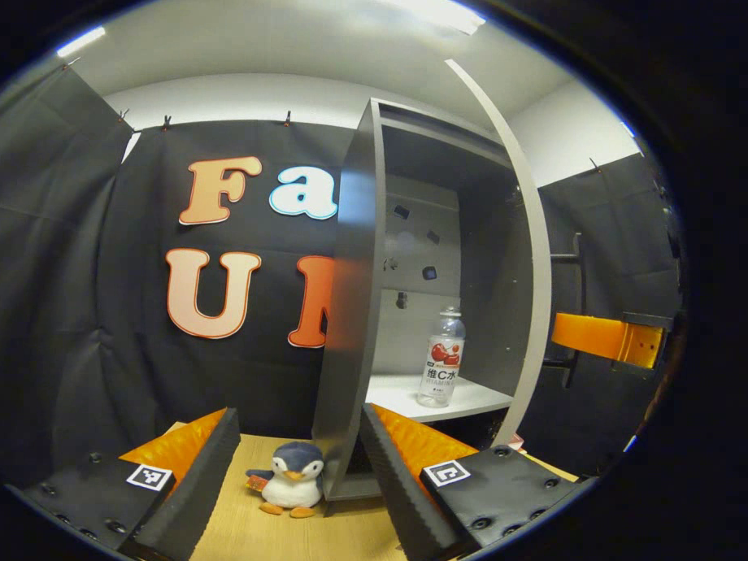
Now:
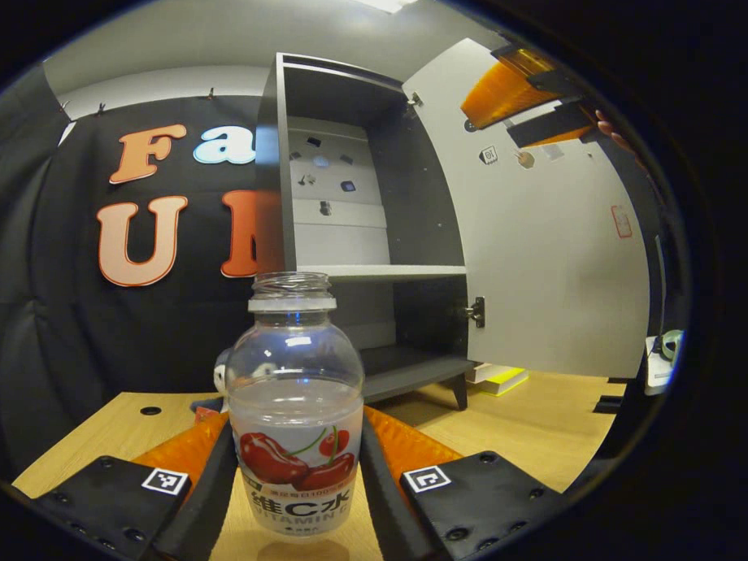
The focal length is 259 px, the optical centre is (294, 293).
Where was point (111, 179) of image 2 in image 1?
[181, 218]
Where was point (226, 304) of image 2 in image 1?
[291, 369]
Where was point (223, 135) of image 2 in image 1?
[302, 178]
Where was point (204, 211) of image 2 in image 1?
[277, 274]
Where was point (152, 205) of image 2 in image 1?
[224, 259]
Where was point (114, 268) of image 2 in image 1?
[182, 316]
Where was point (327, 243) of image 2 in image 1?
[397, 336]
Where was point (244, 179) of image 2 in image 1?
[322, 240]
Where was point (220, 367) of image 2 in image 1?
[277, 459]
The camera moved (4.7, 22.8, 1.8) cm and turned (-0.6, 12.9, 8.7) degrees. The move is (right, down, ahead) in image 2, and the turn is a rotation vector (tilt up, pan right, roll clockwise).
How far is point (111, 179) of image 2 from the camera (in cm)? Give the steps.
Match in image 1: (181, 218)
Lens distortion: too large to triangulate
Estimated depth ≈ 66.4 cm
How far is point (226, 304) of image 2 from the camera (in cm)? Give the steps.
Match in image 1: (291, 369)
Lens distortion: too large to triangulate
Estimated depth ≈ 72.5 cm
